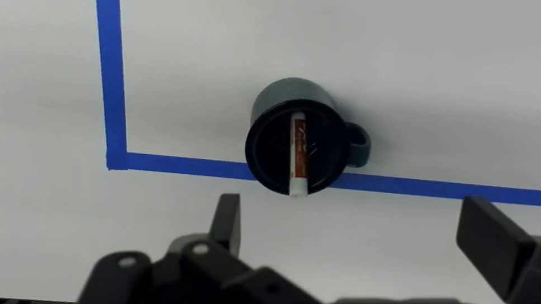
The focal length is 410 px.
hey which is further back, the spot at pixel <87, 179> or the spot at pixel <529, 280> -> spot at pixel <87, 179>
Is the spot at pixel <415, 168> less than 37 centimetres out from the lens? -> nope
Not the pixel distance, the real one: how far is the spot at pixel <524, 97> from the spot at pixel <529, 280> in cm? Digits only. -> 45.5
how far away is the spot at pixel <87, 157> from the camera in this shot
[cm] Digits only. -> 49.6
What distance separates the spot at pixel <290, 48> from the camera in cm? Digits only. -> 44.3
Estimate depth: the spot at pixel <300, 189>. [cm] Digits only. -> 39.8
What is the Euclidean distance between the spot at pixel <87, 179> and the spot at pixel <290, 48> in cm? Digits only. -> 29.5
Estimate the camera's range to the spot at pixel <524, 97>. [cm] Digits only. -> 47.3
